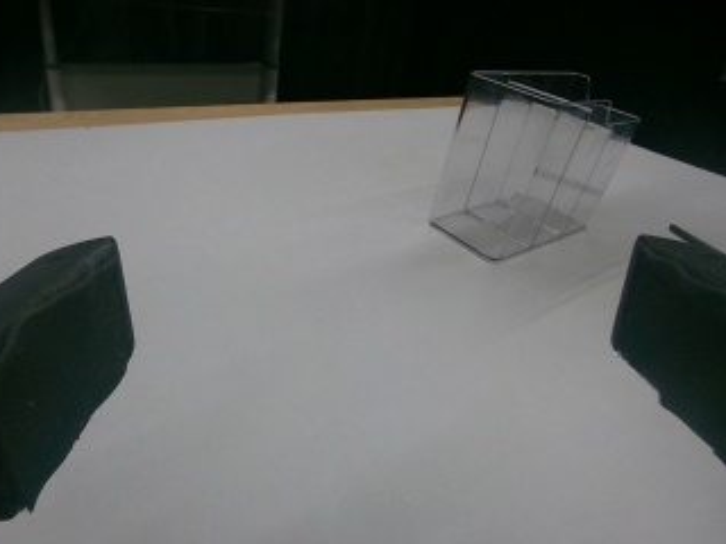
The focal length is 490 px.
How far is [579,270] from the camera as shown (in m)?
0.329

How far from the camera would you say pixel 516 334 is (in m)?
0.259

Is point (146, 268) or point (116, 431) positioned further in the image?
point (146, 268)

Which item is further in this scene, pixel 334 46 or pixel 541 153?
pixel 334 46

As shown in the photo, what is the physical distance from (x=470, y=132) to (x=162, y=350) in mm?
217

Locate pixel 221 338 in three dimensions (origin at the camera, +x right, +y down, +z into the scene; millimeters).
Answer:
(-63, 29, 214)

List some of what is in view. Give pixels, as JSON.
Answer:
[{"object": "clear plastic organizer", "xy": [525, 171]}]

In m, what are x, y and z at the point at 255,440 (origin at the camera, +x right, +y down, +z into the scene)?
(-0.039, 0.061, 0.174)

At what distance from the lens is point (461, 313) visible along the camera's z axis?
26.4 cm

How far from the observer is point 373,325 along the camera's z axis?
0.796 feet

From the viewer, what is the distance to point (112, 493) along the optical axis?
147 mm

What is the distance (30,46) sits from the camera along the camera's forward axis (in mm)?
1400

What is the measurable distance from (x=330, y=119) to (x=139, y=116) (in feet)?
0.623

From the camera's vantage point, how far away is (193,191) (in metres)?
0.324

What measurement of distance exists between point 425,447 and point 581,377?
0.318ft

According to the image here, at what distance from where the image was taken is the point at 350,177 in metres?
0.391

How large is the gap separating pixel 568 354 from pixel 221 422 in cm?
17.3
